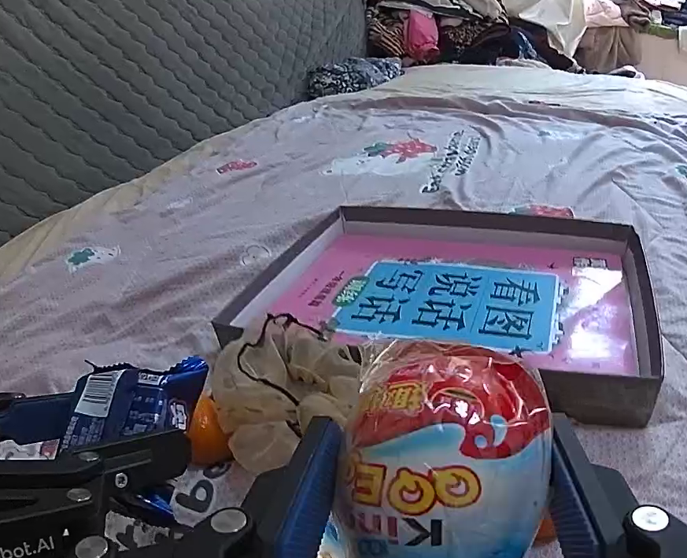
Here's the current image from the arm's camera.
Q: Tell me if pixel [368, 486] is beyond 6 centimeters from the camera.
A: Yes.
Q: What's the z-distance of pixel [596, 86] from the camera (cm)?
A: 122.4
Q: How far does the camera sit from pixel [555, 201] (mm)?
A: 523
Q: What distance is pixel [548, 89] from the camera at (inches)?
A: 47.2
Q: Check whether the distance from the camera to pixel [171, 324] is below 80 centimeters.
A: Yes.
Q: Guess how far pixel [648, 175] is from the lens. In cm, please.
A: 54.8
